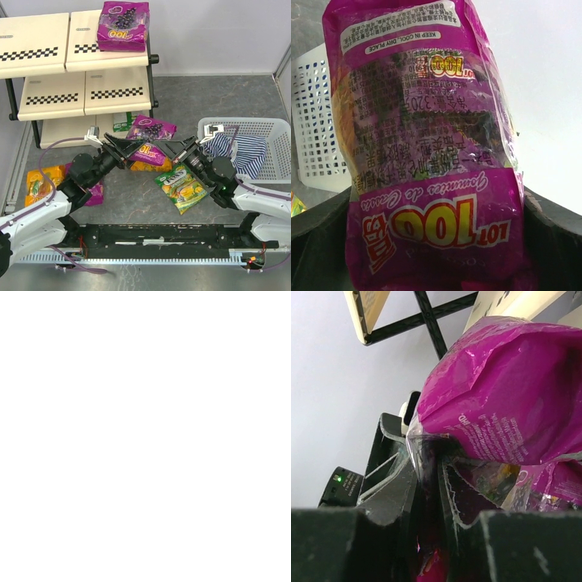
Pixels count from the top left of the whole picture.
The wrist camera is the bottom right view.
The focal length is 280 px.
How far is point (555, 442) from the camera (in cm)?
11.1
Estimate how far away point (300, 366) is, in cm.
69.4
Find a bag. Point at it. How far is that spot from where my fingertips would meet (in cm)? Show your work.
Where the fingertips would meet: at (429, 459), depth ≈ 15.0 cm
Bag: at (521, 388), depth ≈ 10.1 cm
Forward = object depth - fingertip depth = 10.1 - 15.0 = -4.9 cm
Right of the fingertips ≈ 3.4 cm
Down from the fingertips ≈ -3.1 cm
Straight-line distance = sqrt(forward^2 + right^2 + down^2) = sqrt((-4.9)^2 + 3.4^2 + (-3.1)^2) = 6.7 cm
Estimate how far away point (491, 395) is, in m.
0.099
